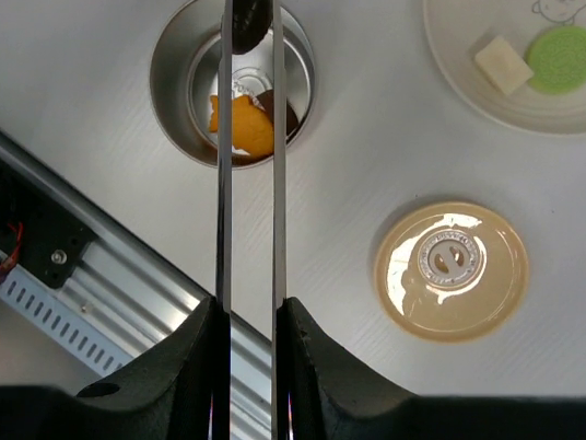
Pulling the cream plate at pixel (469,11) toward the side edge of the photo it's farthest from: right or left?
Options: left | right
left

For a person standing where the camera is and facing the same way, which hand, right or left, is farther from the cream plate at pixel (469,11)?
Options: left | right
left

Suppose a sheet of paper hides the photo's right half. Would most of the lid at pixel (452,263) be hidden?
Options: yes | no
yes

